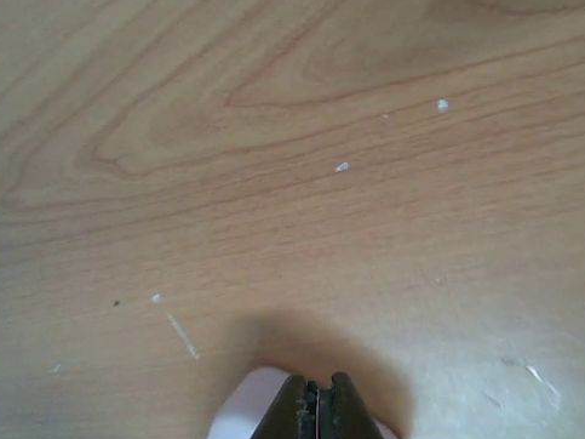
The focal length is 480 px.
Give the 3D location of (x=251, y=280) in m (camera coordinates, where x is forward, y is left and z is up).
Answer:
(0.179, 0.015, -0.023)

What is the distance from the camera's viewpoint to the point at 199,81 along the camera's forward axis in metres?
0.161

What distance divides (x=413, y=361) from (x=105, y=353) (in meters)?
0.146

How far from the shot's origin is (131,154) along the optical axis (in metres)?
0.182

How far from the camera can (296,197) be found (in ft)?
0.524

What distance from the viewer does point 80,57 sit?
0.177 m

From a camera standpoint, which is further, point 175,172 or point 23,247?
point 23,247

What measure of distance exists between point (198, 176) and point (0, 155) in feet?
0.332

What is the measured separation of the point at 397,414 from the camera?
0.563 ft

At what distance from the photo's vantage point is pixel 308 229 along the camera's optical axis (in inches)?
6.38

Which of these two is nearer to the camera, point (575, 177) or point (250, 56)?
point (575, 177)

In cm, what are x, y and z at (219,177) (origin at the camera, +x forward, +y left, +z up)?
(17.0, 2.6, 1.5)

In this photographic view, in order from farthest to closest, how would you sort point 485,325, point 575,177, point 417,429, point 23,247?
point 23,247 > point 417,429 > point 485,325 > point 575,177

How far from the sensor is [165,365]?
213mm

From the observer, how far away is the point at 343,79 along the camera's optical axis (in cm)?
14.1

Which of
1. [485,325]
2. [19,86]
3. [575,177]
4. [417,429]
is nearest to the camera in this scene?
[575,177]

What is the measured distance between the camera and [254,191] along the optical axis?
16.5cm

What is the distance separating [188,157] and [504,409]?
13.9 centimetres

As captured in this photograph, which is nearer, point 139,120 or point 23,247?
point 139,120

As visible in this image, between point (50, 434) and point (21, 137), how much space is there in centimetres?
17.2

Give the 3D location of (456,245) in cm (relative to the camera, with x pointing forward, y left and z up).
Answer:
(14.3, -5.0, -0.8)

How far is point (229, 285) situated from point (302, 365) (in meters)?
0.042

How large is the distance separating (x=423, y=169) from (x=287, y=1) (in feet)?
0.209
